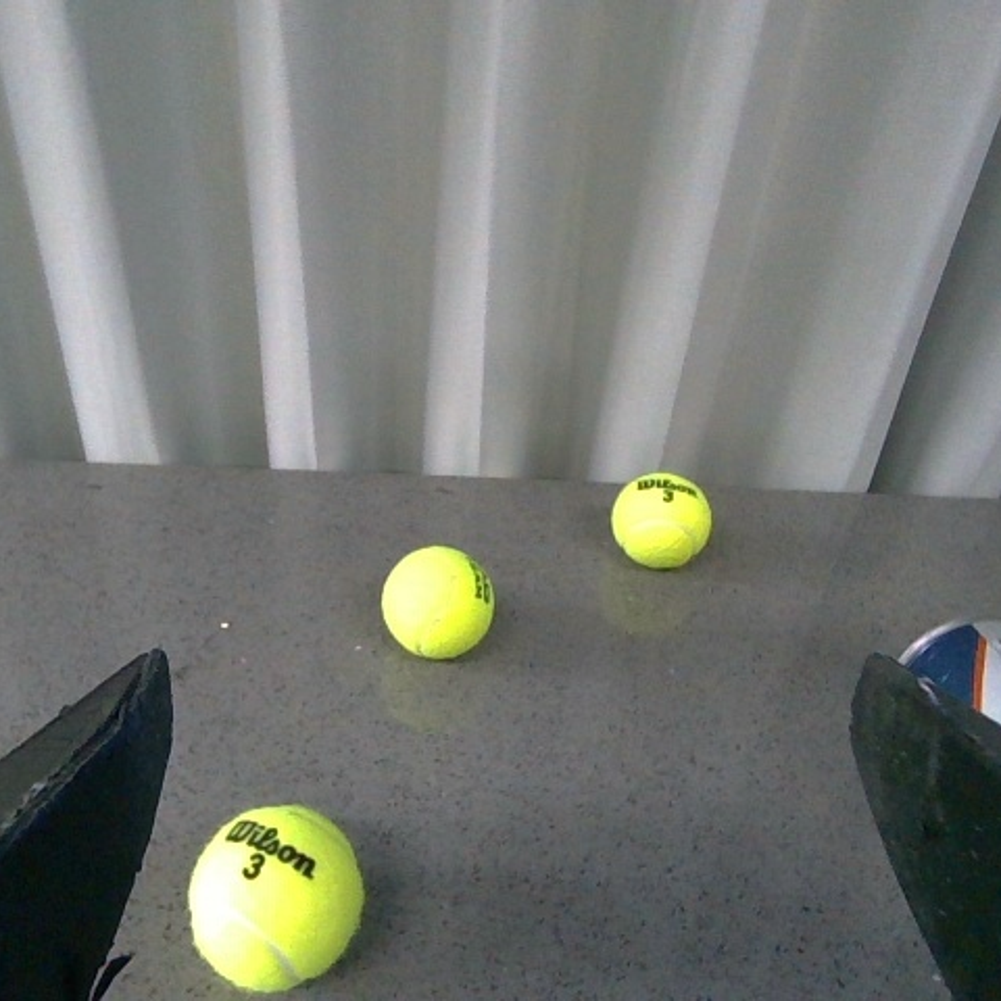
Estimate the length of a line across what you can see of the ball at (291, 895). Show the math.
Physical span: about 6.5 cm
Edge pixels: (191, 911), (362, 885)
Apparent span = sqrt((362 - 191)^2 + (911 - 885)^2) = 173 px
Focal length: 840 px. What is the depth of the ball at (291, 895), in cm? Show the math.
Distance = focal length * physical span / apparent span = 840 * 6.5 / 173 = 31.6 cm
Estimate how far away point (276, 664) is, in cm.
49.4
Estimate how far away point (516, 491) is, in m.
0.692
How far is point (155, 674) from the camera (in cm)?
9.6
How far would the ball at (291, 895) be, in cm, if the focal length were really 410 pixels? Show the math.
Distance = focal length * physical span / apparent span = 410 * 6.5 / 173 = 15.4 cm
